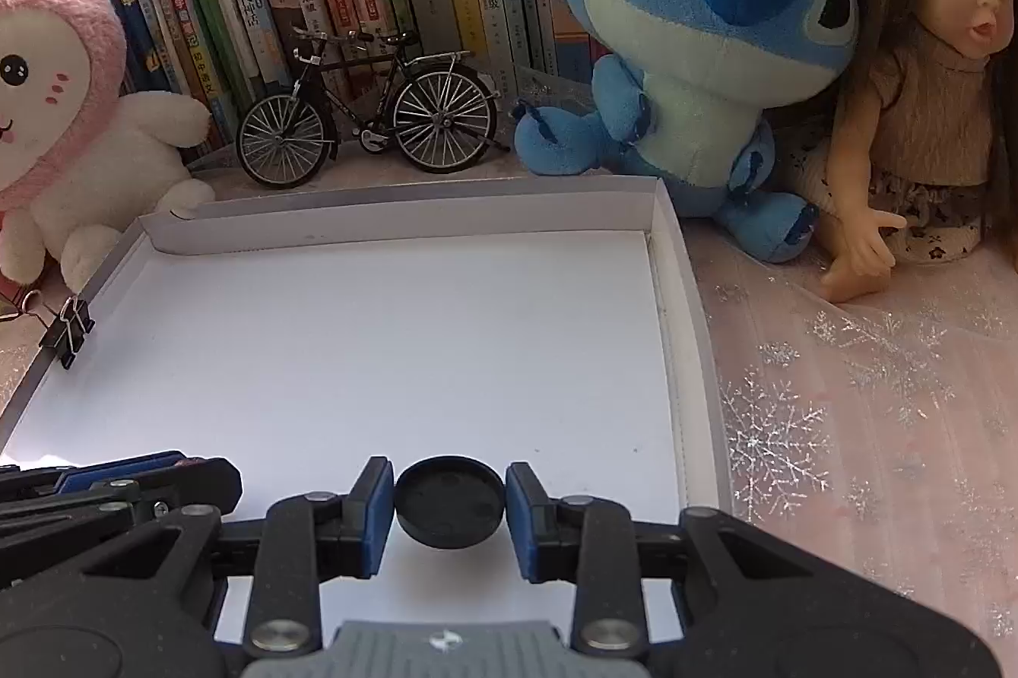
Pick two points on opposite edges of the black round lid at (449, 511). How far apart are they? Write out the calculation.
Actual size ≈ 2.6 cm
Edges: (449, 456), (449, 548)
Size in pixels = 548 − 456 = 92 px
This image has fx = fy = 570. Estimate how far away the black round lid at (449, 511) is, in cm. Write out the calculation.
Distance from the camera = focal length × actual size / size in pixels = 570 × 2.6 / 92 = 16.1 cm
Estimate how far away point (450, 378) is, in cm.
22.7
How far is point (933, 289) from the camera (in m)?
0.21
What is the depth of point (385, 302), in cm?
26.2
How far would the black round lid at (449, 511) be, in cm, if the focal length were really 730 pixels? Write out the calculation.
Distance from the camera = focal length × actual size / size in pixels = 730 × 2.6 / 92 = 20.6 cm
